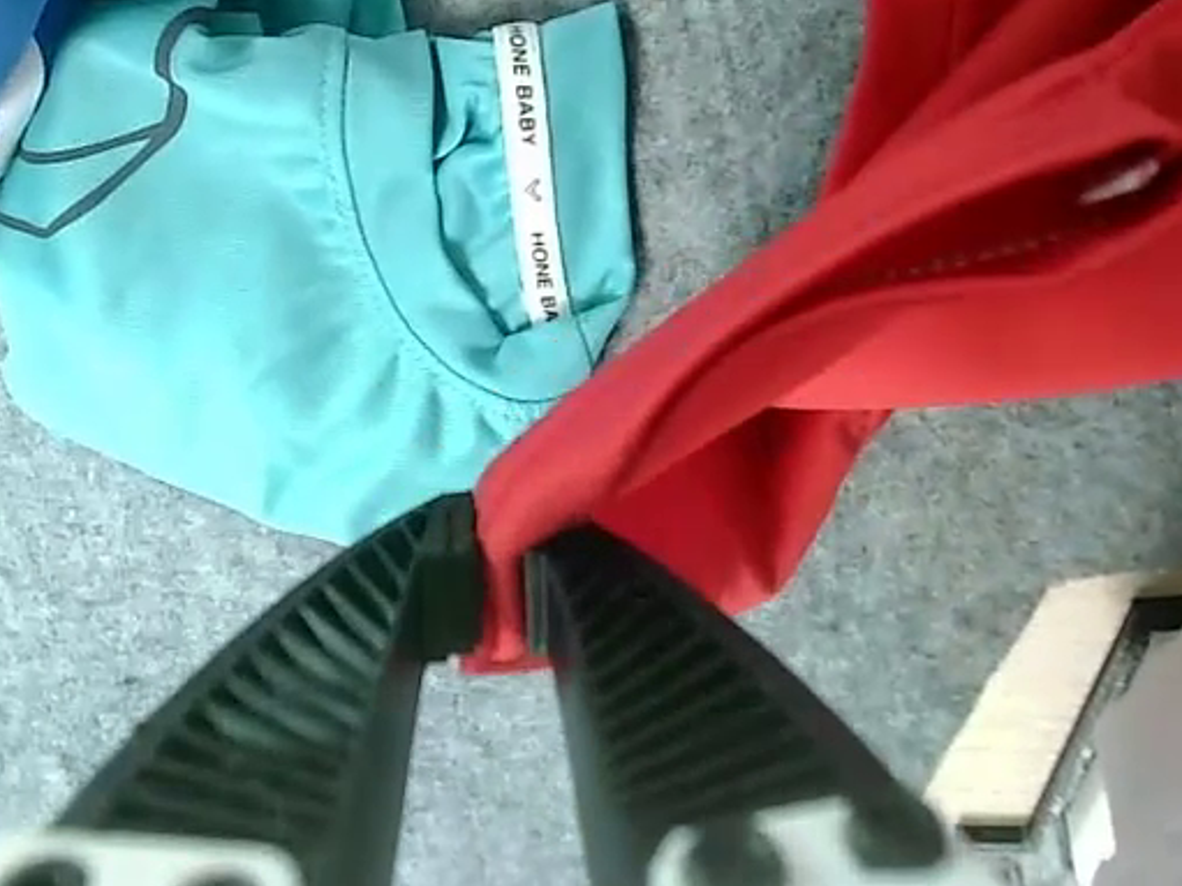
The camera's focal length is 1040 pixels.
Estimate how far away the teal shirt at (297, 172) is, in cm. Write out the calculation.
Real size ≈ 13.7 cm
Edges: (53, 76), (626, 301)
Apparent size = √((626 − 53)² + (301 − 76)²) = 616 px
Distance from the camera = focal length × real size / apparent size = 1040 × 13.7 / 616 = 23.1 cm
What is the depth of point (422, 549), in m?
0.12
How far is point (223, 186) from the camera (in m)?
0.24
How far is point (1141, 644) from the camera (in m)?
0.22
